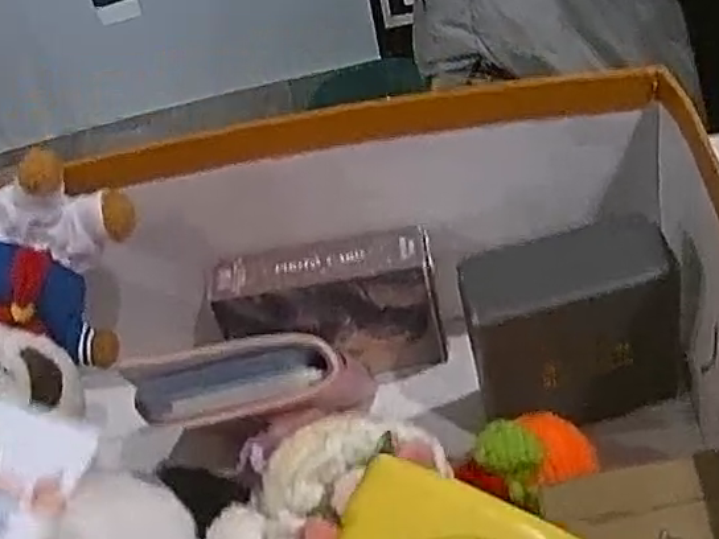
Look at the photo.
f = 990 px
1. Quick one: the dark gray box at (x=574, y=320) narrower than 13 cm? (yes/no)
Yes.
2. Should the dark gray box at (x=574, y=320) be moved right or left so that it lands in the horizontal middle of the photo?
left
